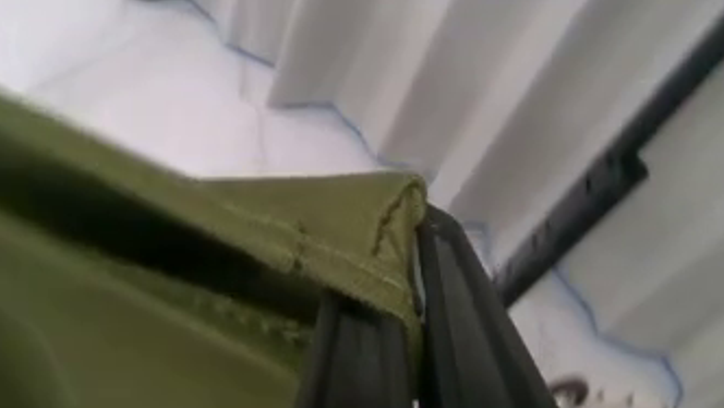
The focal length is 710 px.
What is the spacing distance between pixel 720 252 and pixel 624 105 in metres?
0.29

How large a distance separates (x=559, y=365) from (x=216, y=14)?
1014 millimetres

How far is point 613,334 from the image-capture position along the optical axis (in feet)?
4.48

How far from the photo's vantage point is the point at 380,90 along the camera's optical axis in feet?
4.61

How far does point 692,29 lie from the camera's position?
1.01 metres

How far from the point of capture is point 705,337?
4.272 feet

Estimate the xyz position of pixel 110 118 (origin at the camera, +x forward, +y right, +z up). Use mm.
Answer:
(1326, -475, 161)

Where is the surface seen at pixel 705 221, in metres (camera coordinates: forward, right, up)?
(1.159, 0.556, -0.029)

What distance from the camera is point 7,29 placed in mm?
1376

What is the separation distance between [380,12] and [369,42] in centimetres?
6.9

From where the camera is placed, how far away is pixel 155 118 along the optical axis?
136.4 cm

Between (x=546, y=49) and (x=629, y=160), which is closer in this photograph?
(x=629, y=160)

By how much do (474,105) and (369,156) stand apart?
26.8cm

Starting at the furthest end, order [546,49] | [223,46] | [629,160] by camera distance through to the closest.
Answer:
[223,46] → [546,49] → [629,160]

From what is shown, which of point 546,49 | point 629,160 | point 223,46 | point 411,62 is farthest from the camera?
point 223,46

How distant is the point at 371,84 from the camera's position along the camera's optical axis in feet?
4.64

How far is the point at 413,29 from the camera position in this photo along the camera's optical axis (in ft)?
4.21

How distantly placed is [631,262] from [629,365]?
22.7 centimetres

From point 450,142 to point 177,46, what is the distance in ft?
2.00

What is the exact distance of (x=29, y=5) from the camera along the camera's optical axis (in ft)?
4.70

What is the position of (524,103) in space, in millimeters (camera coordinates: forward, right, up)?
(1176, 265, 164)

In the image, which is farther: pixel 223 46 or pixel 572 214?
pixel 223 46
